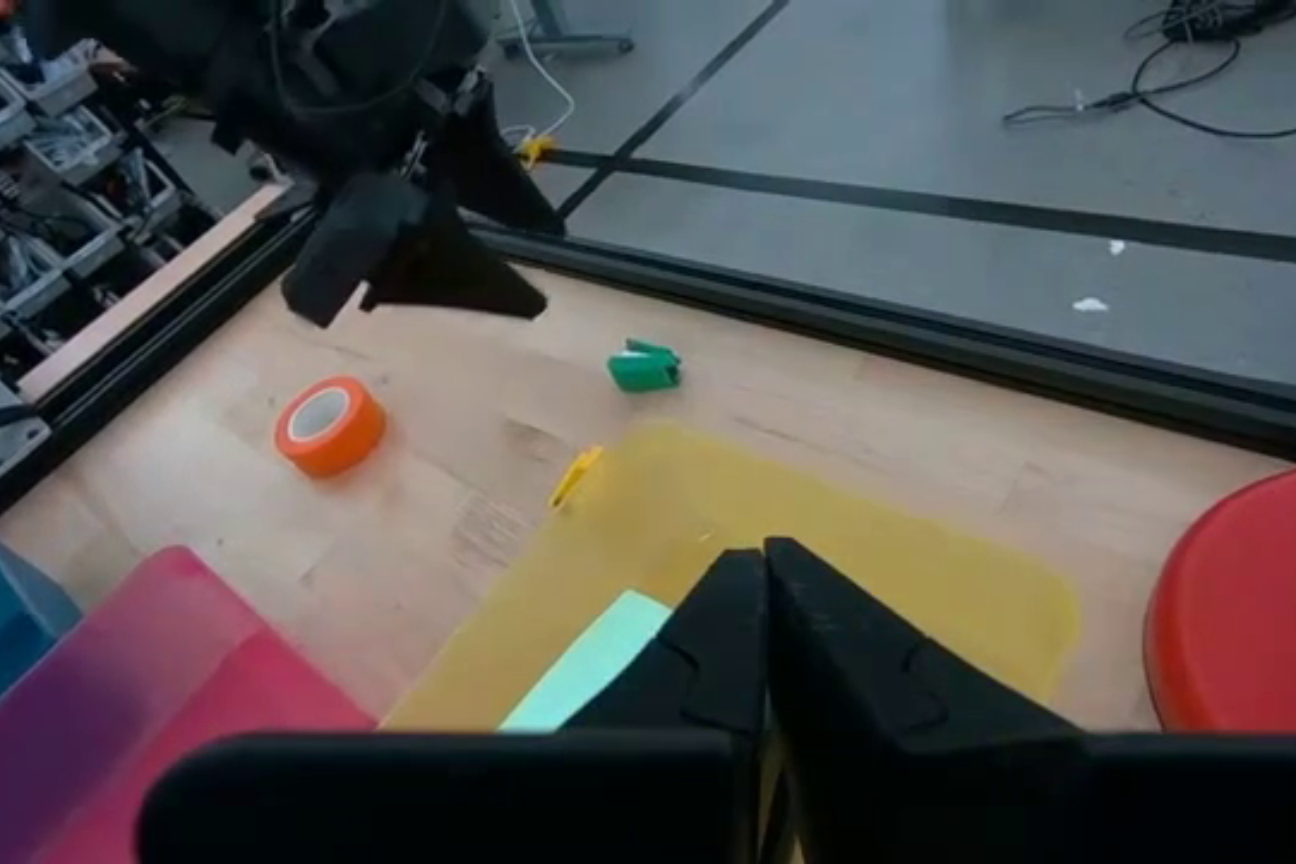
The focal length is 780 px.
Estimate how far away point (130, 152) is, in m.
1.896
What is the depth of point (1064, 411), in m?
0.339
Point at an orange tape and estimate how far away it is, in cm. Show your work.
Pixel: (330, 428)
Edges: (296, 463), (367, 392)
Size in pixels = sqrt((367 - 296)^2 + (463 - 392)^2) = 100 px
True size ≈ 5.8 cm
Depth = focal length * true size / size in pixels = 780 * 5.8 / 100 = 45.2 cm
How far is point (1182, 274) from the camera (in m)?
1.422
